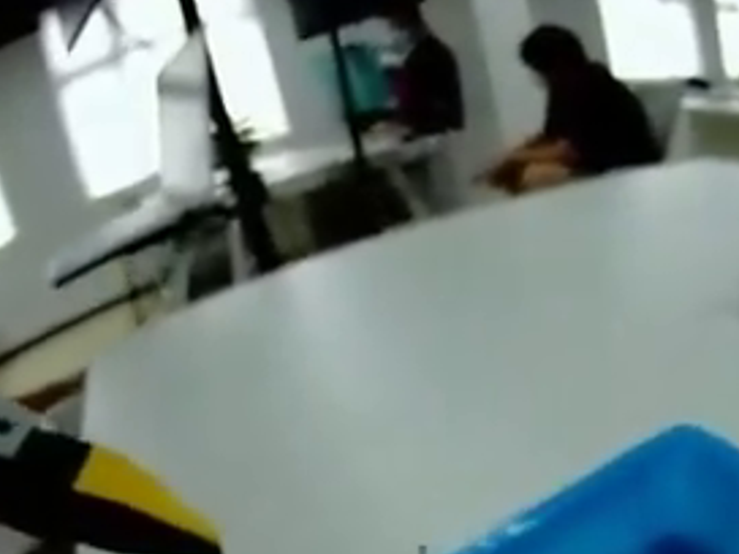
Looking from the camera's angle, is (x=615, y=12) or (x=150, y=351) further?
(x=615, y=12)

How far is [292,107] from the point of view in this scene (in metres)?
4.07

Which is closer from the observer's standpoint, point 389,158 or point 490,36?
point 389,158

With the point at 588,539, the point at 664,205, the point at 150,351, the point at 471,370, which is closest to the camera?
the point at 588,539

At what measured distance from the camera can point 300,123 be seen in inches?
161.82

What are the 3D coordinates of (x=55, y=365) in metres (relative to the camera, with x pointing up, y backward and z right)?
(-0.431, -3.175, -1.936)

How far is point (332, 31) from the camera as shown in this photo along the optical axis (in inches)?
70.28

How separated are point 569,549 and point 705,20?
590.9 cm

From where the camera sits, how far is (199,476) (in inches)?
12.99

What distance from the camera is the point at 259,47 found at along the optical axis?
154.25 inches

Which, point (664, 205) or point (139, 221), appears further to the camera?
point (139, 221)

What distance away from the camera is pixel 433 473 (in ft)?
0.93

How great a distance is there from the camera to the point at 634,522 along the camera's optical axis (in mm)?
188

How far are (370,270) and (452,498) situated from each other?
1.336 feet

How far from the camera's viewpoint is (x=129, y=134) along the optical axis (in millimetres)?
3713

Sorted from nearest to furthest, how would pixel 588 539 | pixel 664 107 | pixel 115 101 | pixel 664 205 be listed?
pixel 588 539 < pixel 664 205 < pixel 664 107 < pixel 115 101

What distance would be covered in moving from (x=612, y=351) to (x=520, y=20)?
12.341ft

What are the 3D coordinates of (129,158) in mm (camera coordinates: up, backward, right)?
(899, -3739, -1638)

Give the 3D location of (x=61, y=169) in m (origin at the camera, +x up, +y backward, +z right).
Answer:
(0.868, -3.589, -2.102)

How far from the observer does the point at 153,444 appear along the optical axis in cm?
38.6

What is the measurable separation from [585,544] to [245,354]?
14.79 inches

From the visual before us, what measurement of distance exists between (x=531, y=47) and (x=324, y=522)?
1926mm

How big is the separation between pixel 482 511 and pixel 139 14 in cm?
425.1
